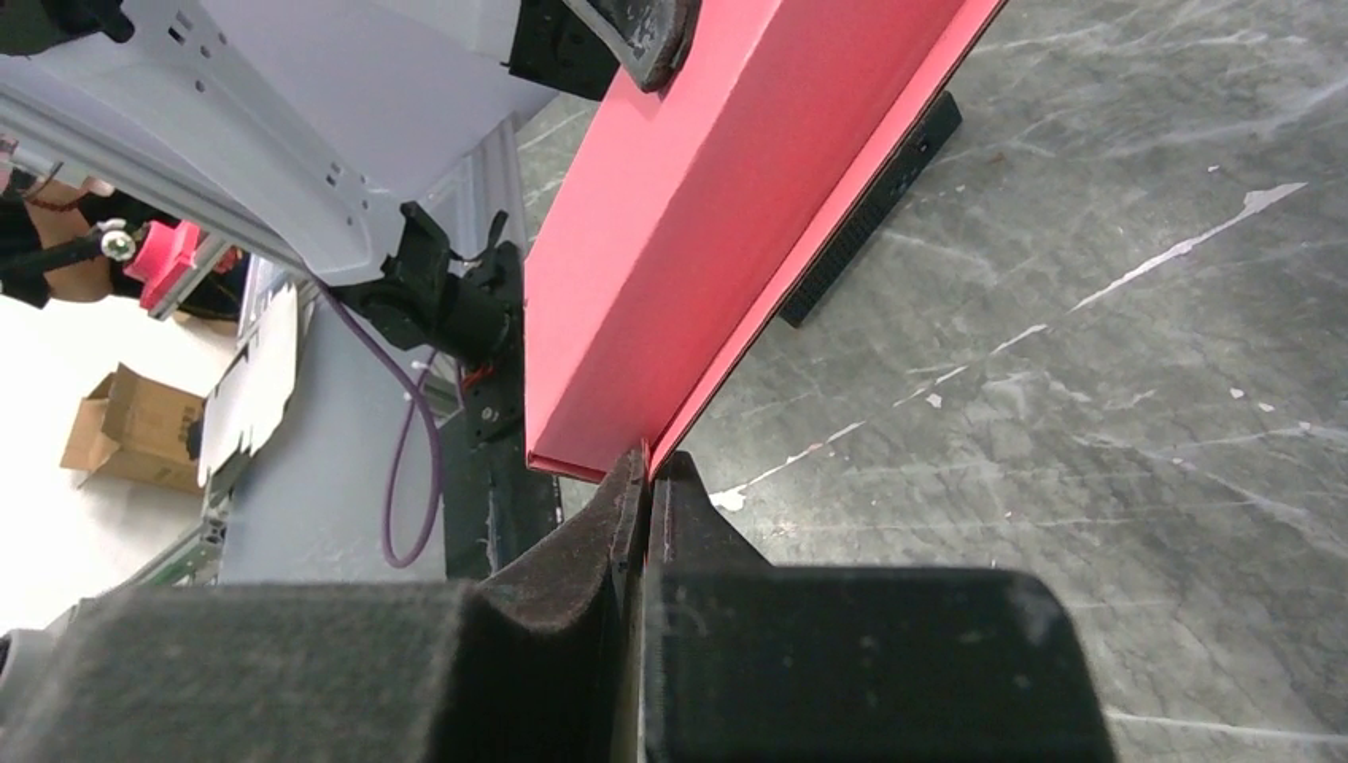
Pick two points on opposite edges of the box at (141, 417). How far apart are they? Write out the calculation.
True size ≈ 35.1 cm
Edge pixels: (130, 478), (149, 378)
Apparent size = sqrt((149 - 130)^2 + (478 - 378)^2) = 102 px
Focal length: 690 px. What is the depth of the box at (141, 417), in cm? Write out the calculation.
Depth = focal length * true size / apparent size = 690 * 35.1 / 102 = 237.4 cm
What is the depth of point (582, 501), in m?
0.47
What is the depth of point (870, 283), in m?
0.40
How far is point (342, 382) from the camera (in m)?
0.76
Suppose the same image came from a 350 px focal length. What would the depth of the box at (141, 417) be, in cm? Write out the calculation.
Depth = focal length * true size / apparent size = 350 * 35.1 / 102 = 120.4 cm
